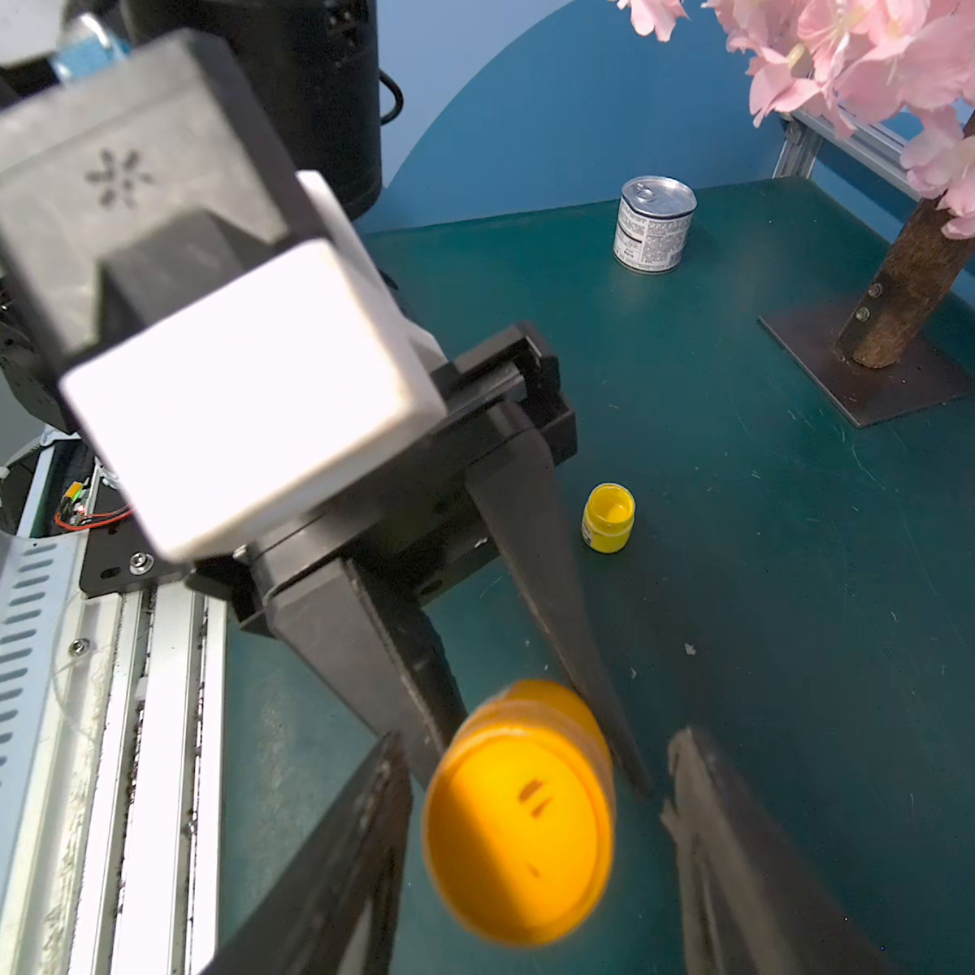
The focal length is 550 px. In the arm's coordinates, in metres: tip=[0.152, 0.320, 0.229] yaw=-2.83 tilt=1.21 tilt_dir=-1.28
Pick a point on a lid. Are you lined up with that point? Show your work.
Lid: at (514, 819)
Spot straight below the gripper: (533, 770)
Error right in the picture: about -0.003 m
Error up in the picture: about -0.007 m
Picture right, in the arm's axes = (cos(yaw), sin(yaw)) = (cos(-2.83), sin(-2.83)) = (-0.952, -0.307)
Picture up, in the arm's axes = (-sin(yaw), cos(yaw)) = (0.307, -0.952)
Move = error right * picture right + error up * picture up = -0.003 * (-0.952, -0.307) + (-0.007) * (0.307, -0.952) = (0.001, 0.008) m
Goal = tip + move = (0.152, 0.320) + (0.001, 0.008) = (0.153, 0.328) m
Distance to move = sqrt(0.001^2 + 0.008^2) = 0.008 m
Lined up (within 0.02 m)? 0.008 < 0.02, so yes
